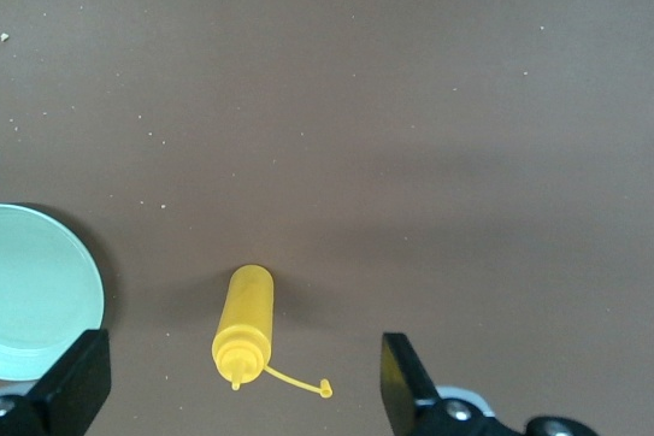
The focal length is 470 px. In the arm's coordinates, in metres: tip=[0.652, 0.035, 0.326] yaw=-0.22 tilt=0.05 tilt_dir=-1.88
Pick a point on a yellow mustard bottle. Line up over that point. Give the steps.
Yellow mustard bottle: at (242, 342)
Where the gripper would land: (269, 180)
Gap right in the image ≈ -0.020 m
Gap up in the image ≈ -0.104 m
Image right, in the arm's axes = (cos(yaw), sin(yaw)) = (cos(-0.22), sin(-0.22)) = (0.976, -0.218)
Image up, in the arm's axes = (-sin(yaw), cos(yaw)) = (0.218, 0.976)
Move = gap right * image right + gap up * image up = -0.020 * (0.976, -0.218) + (-0.104) * (0.218, 0.976) = (-0.042, -0.097) m
Target = tip + move = (0.652, 0.035) + (-0.042, -0.097) = (0.610, -0.062) m
Length of the move = sqrt((-0.042)^2 + (-0.097)^2) = 0.106 m
Lined up to begin with (within 0.02 m)? 0.106 >= 0.02, so no
